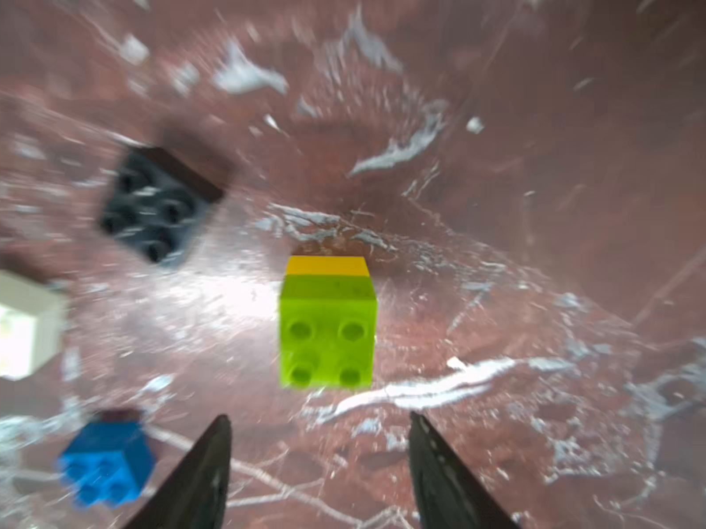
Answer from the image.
how far apart the spot at (580, 317) and the spot at (117, 180)
I need it in mm. Return JSON.

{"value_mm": 197}

Tell me how far into the scene the orange-yellow brick seen at (327, 267) sits, measured from the camera. I need it in mm. Return JSON.

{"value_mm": 118}

Check: the spot at (330, 415) nearer than 280 millimetres to camera? Return JSON.

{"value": true}

Range to the spot at (353, 247)? I need it in mm. Return JSON.

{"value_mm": 128}

What distance separates the spot at (525, 103) from the camera? I need it in mm. Return JSON.

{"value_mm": 115}

please estimate depth for the spot at (558, 180)
I need it in mm. Return JSON.

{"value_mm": 126}

what is distance of the spot at (446, 221) to the camera
I need it in mm. Return JSON.

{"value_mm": 128}

